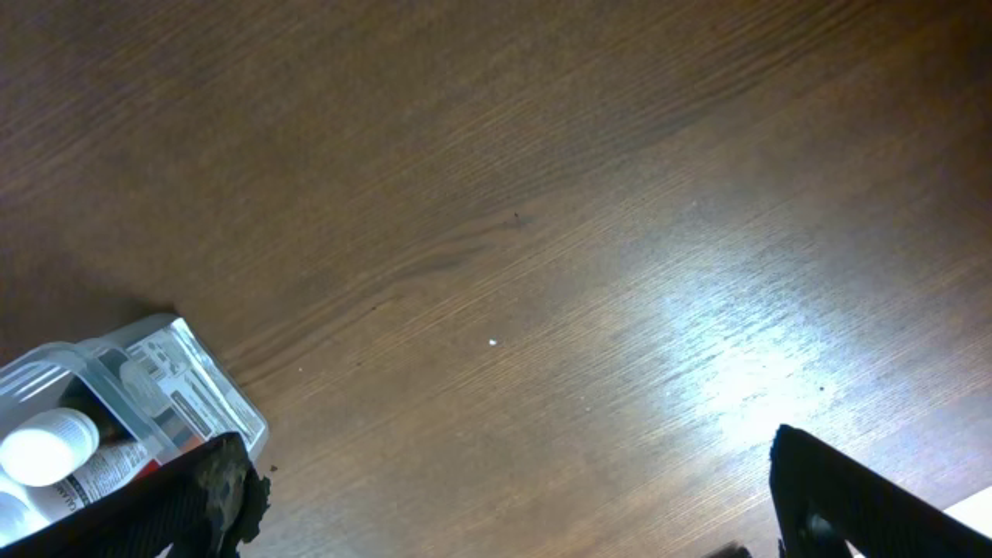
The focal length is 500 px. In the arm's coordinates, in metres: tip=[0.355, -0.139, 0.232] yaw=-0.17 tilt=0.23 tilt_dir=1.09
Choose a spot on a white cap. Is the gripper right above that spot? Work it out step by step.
White cap: pixel (50, 444)
Where the gripper would land: (467, 253)
Error right in the picture ≈ -0.188 m
Error up in the picture ≈ -0.066 m
Picture right, in the arm's axes = (cos(yaw), sin(yaw)) = (cos(-0.17), sin(-0.17)) = (0.986, -0.169)
Picture up, in the arm's axes = (-sin(yaw), cos(yaw)) = (0.169, 0.986)
Move = error right × picture right + error up × picture up = -0.188 × (0.986, -0.169) + (-0.066) × (0.169, 0.986) = (-0.197, -0.033) m
Target = tip + move = (0.355, -0.139) + (-0.197, -0.033) = (0.158, -0.172) m
Distance to move = √((-0.197)² + (-0.033)²) = 0.200 m
Lined up (within 0.02 m)? 0.200 ≥ 0.02, so no
